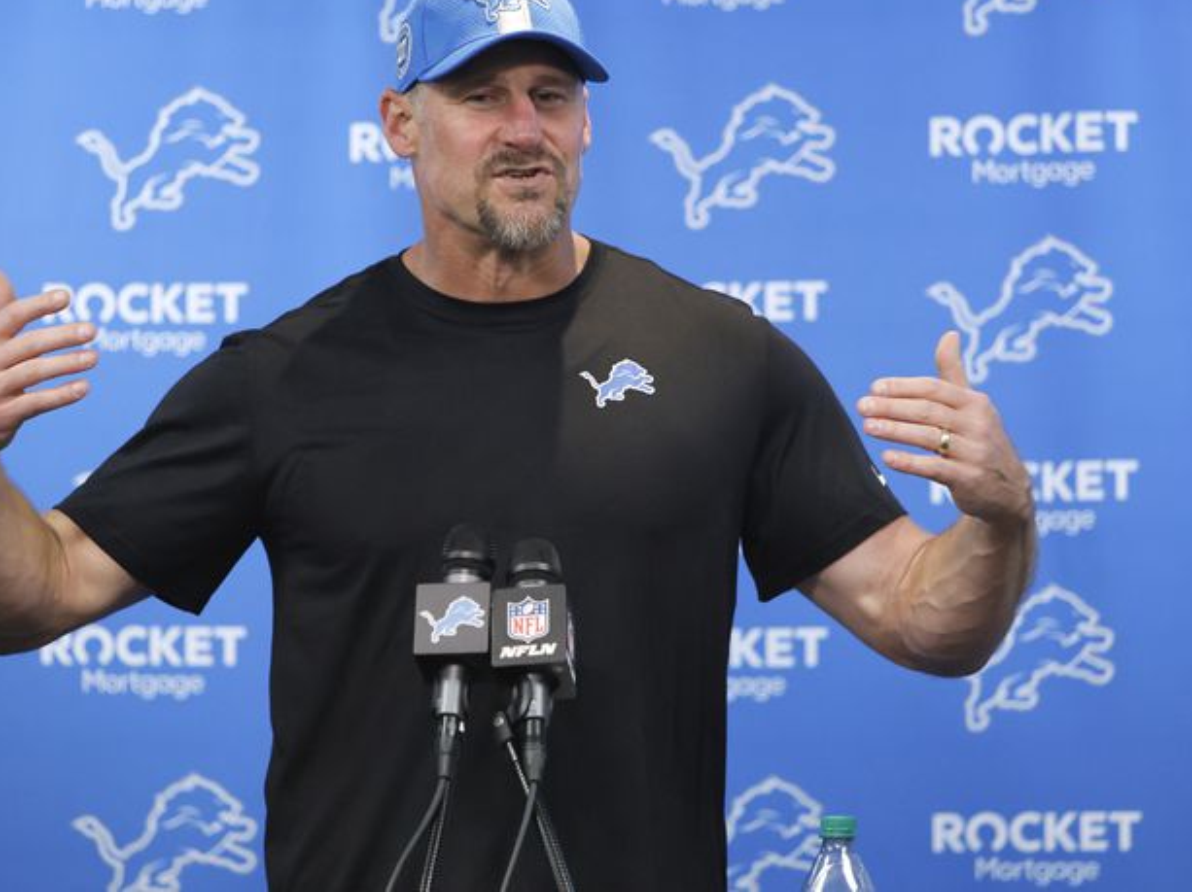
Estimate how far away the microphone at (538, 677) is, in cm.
879.2
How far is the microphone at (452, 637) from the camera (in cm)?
879.7
